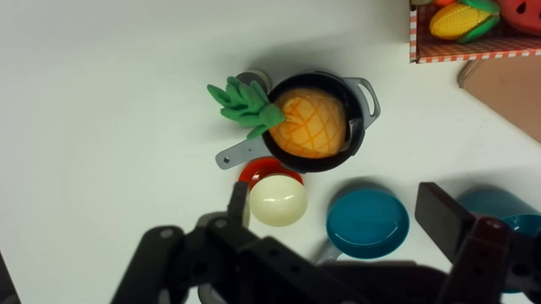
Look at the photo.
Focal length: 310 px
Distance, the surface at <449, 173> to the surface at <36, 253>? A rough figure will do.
Around 70 centimetres, point to point.

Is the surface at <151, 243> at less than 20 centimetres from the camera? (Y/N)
Y.

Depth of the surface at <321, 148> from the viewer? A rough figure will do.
Roughly 31 centimetres.

